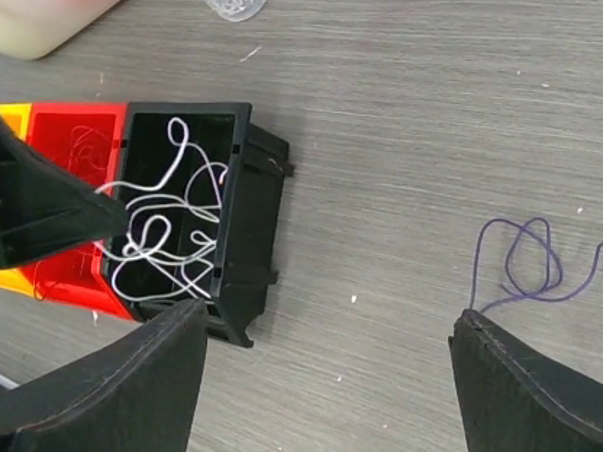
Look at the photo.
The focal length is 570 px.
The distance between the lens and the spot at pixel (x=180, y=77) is 55 centimetres.
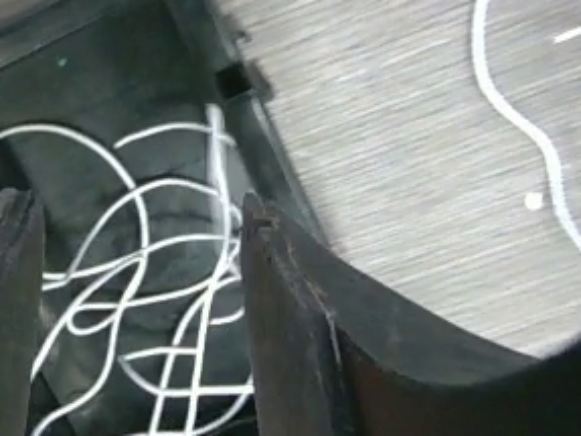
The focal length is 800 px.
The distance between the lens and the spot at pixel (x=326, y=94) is 26 centimetres.
